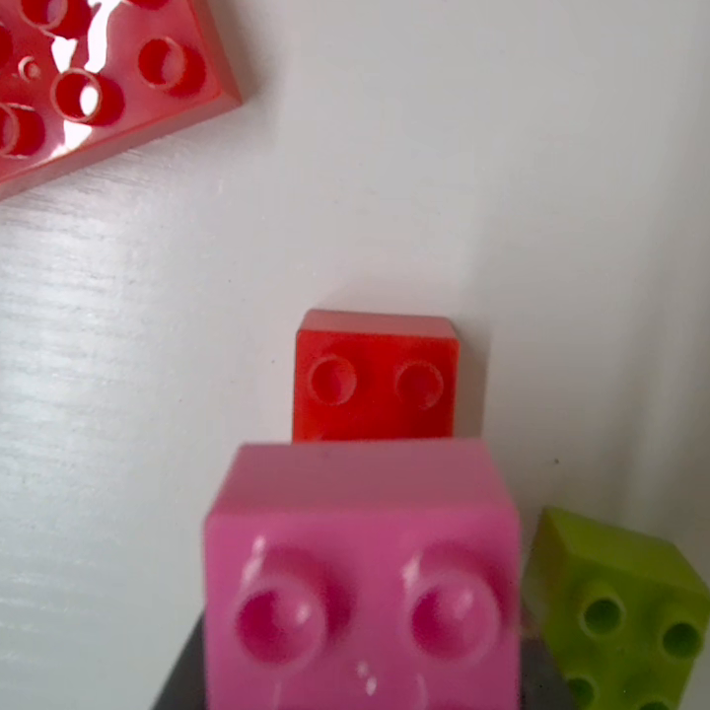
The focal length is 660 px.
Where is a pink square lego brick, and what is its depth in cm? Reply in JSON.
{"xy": [358, 538], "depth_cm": 6.7}
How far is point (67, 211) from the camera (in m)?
0.14
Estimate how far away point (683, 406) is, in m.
0.15
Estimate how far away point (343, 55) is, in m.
0.14
